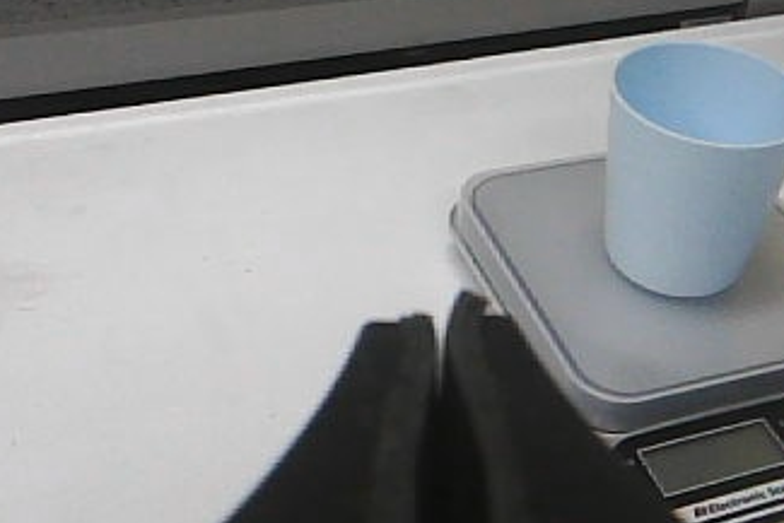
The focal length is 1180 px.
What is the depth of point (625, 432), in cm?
43.4
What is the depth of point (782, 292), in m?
0.482
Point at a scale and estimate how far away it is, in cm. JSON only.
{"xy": [763, 403], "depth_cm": 45.1}
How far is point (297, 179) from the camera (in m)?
0.586
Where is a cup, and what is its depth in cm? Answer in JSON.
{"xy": [710, 121], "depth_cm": 48.3}
